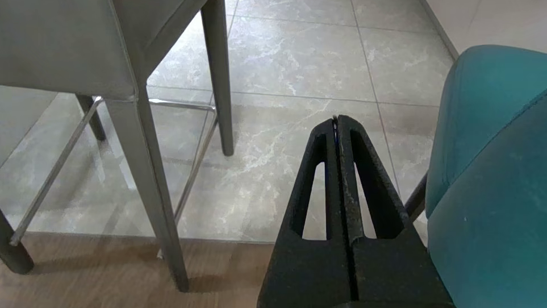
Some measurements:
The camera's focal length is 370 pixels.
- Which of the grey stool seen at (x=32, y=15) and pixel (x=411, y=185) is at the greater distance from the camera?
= pixel (x=411, y=185)
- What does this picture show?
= A black two-fingered gripper points out over a tiled and wood-look floor, between a tall grey seat with metal bars joining its legs and a teal padded seat.
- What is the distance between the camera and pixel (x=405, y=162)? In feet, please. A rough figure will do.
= 4
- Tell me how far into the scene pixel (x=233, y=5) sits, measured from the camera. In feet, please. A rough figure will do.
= 6
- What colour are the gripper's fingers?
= Black
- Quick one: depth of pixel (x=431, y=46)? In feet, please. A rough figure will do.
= 5
